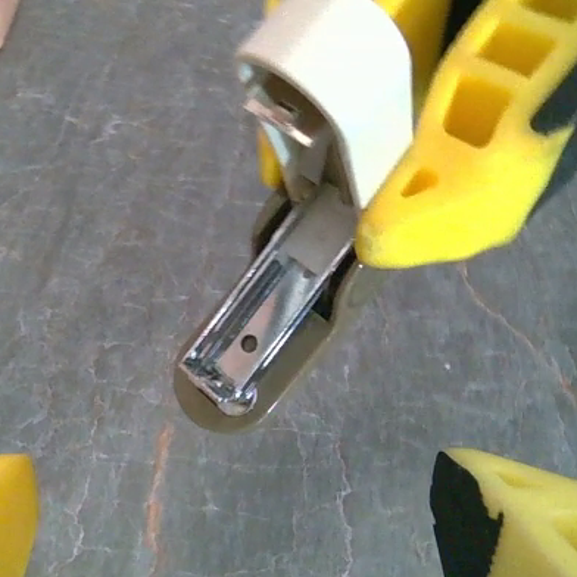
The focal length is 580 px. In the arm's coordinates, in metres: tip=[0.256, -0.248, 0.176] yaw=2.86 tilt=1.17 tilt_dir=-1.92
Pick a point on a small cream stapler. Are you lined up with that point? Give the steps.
Small cream stapler: at (339, 56)
Where the gripper would land if it went straight down: below the picture
Offset right in the picture ~ 0.008 m
Offset up in the picture ~ 0.035 m
Picture right, in the arm's axes = (cos(yaw), sin(yaw)) = (cos(2.86), sin(2.86)) = (-0.961, 0.278)
Picture up, in the arm's axes = (-sin(yaw), cos(yaw)) = (-0.278, -0.961)
Move = offset right * picture right + offset up * picture up = 0.008 * (-0.961, 0.278) + 0.035 * (-0.278, -0.961) = (-0.017, -0.031) m
Target = tip + move = (0.256, -0.248) + (-0.017, -0.031) = (0.239, -0.279) m
Length of the move = sqrt((-0.017)**2 + (-0.031)**2) = 0.035 m
Lined up (within 0.02 m)? 0.035 >= 0.02, so no
